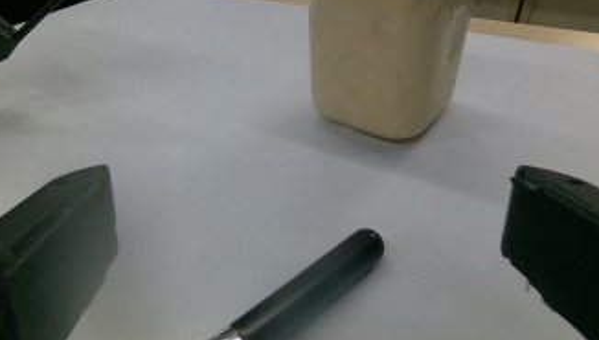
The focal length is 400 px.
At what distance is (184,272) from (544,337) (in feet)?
0.500

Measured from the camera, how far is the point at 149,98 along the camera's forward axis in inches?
12.84

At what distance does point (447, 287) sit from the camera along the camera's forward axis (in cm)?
18.1

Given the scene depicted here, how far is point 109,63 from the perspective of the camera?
386 millimetres

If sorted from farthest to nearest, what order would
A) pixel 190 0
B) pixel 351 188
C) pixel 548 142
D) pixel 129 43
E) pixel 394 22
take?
pixel 190 0
pixel 129 43
pixel 548 142
pixel 351 188
pixel 394 22

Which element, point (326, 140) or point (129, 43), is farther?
point (129, 43)

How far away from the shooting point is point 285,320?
0.158 metres

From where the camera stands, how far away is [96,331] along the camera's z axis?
0.169 metres

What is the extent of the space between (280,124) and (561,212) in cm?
22.6

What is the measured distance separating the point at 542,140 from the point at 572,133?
0.073ft

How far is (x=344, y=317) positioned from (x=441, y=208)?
82 millimetres

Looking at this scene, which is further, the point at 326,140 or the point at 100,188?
the point at 326,140

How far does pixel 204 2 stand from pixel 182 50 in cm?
15.8

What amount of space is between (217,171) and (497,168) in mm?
165

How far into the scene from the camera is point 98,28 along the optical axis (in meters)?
0.470

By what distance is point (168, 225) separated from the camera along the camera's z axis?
215 mm

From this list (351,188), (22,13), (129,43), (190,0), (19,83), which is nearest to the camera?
(351,188)

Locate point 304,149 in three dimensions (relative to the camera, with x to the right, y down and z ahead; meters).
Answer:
(0.002, -0.013, 0.261)

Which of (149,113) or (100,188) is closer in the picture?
(100,188)

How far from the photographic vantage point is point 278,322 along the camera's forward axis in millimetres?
157

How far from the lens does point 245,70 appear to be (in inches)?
13.95

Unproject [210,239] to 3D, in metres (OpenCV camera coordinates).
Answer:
(-0.046, 0.036, 0.206)

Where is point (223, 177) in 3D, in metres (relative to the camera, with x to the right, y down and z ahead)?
(-0.047, 0.004, 0.243)
